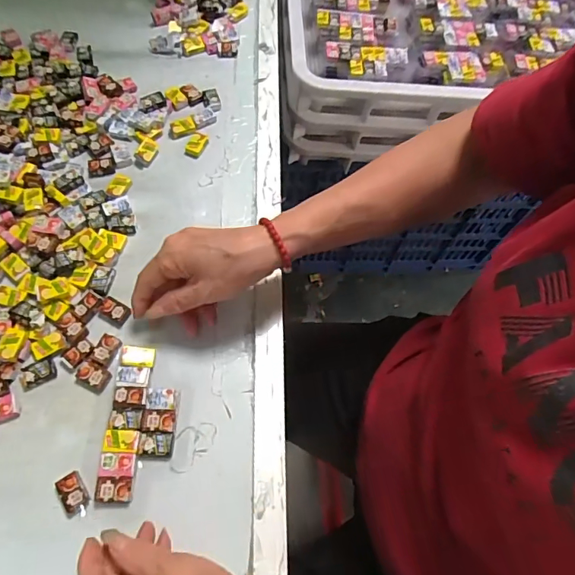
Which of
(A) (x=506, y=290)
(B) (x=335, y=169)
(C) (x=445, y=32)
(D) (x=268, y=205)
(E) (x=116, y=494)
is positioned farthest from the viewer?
(B) (x=335, y=169)

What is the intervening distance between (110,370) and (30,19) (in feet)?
1.568

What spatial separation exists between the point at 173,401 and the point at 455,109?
58.7 centimetres

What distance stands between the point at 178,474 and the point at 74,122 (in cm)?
37.1

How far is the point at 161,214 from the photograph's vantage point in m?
0.436

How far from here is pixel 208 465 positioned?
1.130ft

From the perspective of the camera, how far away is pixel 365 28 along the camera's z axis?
2.201 feet

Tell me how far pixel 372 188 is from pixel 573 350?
187 millimetres

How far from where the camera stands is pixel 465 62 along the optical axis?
0.664 metres

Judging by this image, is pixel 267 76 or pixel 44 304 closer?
pixel 44 304

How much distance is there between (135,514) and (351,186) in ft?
0.970

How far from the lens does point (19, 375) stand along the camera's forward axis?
13.88 inches

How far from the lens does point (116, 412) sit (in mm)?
345

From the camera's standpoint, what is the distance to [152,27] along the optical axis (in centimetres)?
55.8

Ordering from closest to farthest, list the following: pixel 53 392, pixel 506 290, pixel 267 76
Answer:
1. pixel 506 290
2. pixel 53 392
3. pixel 267 76

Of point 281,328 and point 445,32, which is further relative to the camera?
point 445,32

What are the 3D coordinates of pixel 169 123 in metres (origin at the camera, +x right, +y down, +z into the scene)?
(-0.128, -0.177, 0.477)

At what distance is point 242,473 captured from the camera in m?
0.343

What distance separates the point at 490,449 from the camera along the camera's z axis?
0.813ft

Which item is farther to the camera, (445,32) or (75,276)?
(445,32)

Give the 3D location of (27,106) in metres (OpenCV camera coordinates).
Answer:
(-0.284, -0.198, 0.474)

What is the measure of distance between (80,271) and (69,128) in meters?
0.176

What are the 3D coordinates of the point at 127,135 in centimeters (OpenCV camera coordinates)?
(-17.3, -16.4, 47.2)
